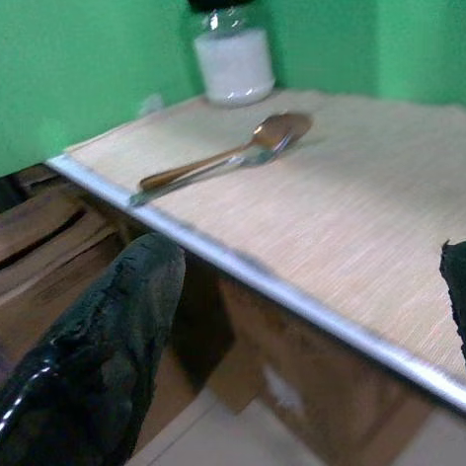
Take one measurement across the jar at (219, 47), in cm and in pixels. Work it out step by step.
True span ≈ 10.3 cm
Edges: (195, 52), (266, 40)
Span in the image = √((266 - 195)² + (52 - 40)²) = 72 px
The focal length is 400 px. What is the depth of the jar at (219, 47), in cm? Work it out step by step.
Distance = focal length × true span / span in the image = 400 × 10.3 / 72 = 57.2 cm
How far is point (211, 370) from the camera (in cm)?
94.0
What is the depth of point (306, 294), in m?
0.251
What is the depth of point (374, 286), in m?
0.247
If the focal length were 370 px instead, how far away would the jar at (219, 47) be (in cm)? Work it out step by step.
Distance = focal length × true span / span in the image = 370 × 10.3 / 72 = 52.9 cm
